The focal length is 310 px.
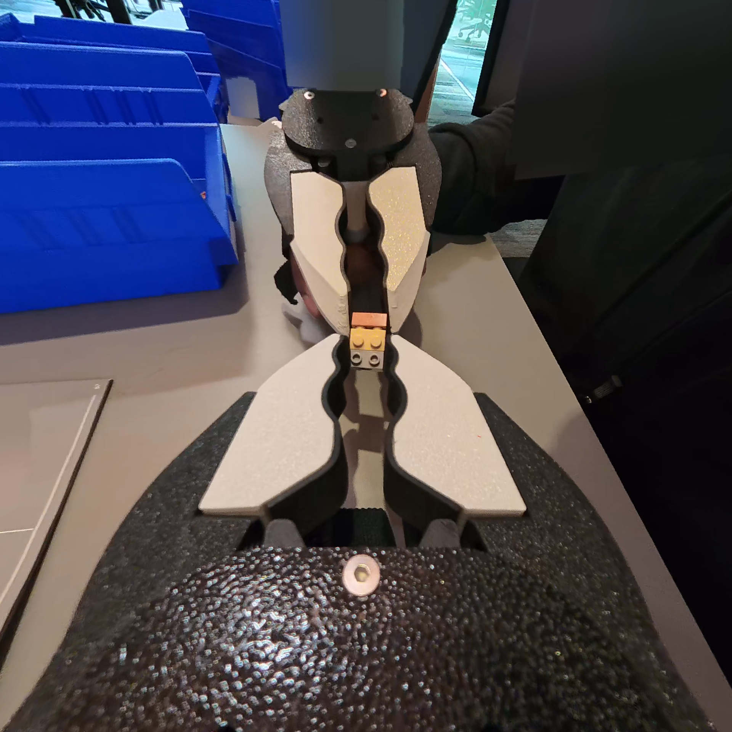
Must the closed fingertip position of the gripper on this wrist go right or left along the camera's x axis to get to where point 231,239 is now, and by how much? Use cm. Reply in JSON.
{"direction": "left", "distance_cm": 9.9}

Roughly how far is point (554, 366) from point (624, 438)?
2.60 inches

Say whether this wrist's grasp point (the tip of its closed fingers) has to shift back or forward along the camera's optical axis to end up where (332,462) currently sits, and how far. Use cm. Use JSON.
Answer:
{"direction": "back", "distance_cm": 7.1}

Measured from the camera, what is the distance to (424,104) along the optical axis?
124.3cm

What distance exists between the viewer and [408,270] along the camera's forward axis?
14.7 cm

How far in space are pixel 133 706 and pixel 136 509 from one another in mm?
33

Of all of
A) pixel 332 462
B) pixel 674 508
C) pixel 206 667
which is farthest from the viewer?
pixel 674 508

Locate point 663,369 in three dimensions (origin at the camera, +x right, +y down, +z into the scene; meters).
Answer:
(0.172, 0.002, 0.177)

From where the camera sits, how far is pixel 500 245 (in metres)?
1.624

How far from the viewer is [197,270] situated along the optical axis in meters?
0.231

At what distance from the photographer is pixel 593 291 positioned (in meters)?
0.223

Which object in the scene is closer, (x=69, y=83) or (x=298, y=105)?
(x=298, y=105)

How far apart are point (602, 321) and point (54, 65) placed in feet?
1.581

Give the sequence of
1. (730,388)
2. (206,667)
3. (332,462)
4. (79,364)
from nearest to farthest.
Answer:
(206,667)
(332,462)
(730,388)
(79,364)

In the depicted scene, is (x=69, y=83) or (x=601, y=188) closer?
(x=601, y=188)

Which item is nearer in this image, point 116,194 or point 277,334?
point 116,194

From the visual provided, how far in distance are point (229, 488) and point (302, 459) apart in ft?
0.053

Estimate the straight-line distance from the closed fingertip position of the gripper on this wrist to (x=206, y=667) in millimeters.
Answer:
116

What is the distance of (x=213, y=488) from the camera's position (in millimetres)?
65

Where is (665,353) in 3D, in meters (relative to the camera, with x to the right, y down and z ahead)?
(0.171, -0.007, 0.176)

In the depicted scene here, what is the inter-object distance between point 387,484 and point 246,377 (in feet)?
0.540

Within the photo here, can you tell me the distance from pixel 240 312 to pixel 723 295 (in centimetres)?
29.2

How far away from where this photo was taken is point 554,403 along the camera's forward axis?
0.726 feet

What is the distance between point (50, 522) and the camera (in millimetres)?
150

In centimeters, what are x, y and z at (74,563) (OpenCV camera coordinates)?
(-13.8, 9.3, 14.5)

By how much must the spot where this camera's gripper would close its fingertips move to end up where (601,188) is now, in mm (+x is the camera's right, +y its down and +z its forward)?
(172, -118, 82)

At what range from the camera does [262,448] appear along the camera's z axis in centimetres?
7.5
